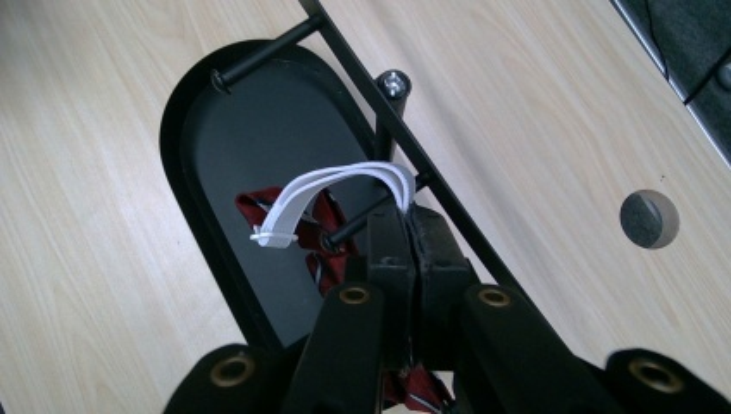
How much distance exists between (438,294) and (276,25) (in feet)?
1.057

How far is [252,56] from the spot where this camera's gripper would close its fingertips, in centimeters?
7.6

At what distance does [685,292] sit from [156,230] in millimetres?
432

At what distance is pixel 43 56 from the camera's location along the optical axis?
32.6 cm

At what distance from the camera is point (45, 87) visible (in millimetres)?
322

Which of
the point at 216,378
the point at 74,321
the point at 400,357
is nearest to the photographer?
the point at 216,378

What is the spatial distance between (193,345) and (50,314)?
0.118m

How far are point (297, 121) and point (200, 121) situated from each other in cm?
8.2

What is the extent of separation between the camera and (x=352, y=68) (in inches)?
5.16

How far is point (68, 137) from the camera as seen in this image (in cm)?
31.6

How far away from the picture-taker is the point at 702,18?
1.100 meters

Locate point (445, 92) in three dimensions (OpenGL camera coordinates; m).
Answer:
(0.070, 0.099, -0.321)

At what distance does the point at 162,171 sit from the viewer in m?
0.311

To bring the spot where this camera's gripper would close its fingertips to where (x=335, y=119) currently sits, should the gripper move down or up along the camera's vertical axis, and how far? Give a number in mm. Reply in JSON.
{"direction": "up", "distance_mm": 82}

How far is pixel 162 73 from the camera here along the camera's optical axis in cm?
32.3

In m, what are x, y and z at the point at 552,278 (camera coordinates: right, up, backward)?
(0.152, -0.057, -0.300)

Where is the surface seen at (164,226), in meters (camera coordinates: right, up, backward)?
(-0.163, -0.015, -0.305)

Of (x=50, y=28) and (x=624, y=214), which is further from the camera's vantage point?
(x=50, y=28)

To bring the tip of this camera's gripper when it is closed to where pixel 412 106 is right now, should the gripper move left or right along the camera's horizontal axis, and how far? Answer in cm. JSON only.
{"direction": "right", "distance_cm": 3.3}

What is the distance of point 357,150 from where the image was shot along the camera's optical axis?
12.19 inches

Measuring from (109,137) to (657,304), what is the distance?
473mm

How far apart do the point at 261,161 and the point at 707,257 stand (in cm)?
37.4

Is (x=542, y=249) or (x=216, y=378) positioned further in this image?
(x=542, y=249)

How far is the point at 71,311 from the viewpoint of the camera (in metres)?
0.296

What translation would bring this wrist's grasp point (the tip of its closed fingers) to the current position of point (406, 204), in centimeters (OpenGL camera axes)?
(0.5, 0.9, -1.1)

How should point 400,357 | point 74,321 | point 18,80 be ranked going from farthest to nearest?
point 18,80
point 74,321
point 400,357

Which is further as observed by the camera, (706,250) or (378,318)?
(706,250)
